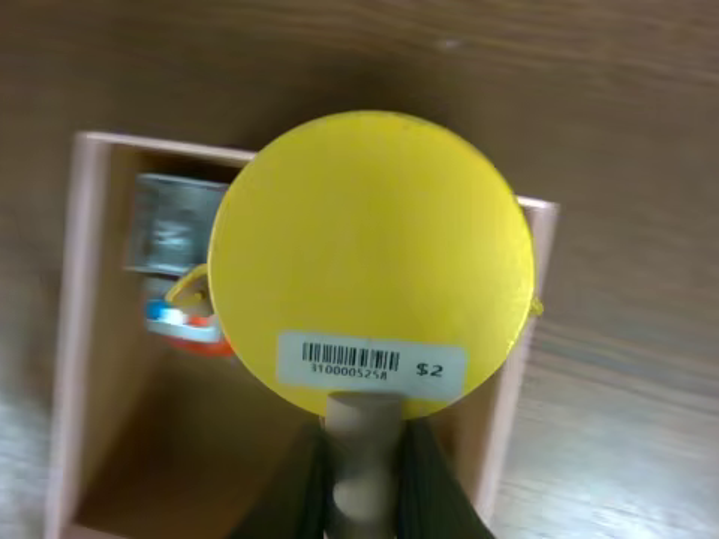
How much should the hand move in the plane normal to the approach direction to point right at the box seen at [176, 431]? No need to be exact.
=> 11cm left, 15cm down
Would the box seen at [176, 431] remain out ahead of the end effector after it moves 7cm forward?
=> yes
